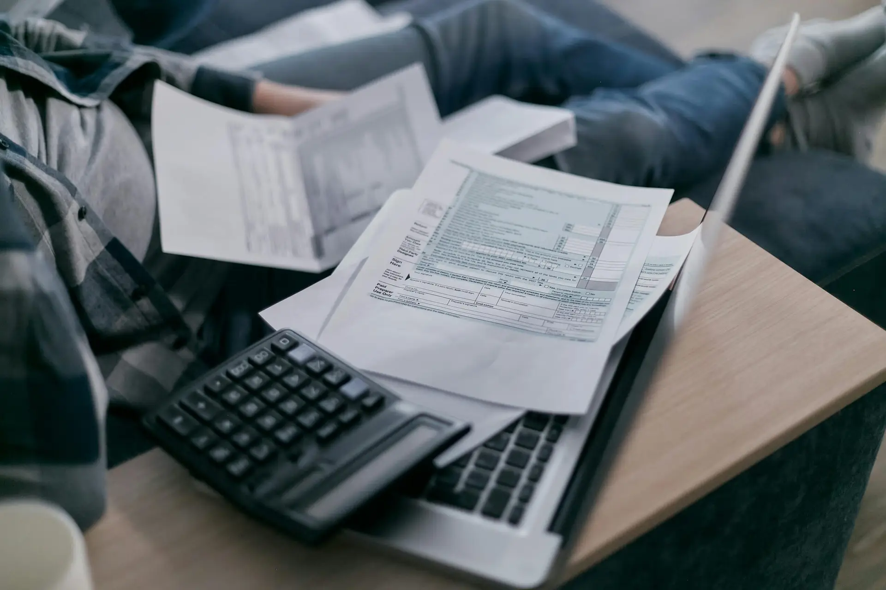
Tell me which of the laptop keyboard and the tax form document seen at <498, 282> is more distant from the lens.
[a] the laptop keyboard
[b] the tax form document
[b] the tax form document
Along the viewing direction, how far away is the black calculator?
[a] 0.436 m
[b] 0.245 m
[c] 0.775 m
[c] 0.775 m
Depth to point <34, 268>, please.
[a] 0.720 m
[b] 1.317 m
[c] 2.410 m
[a] 0.720 m
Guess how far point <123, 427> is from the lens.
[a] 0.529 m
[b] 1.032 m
[b] 1.032 m
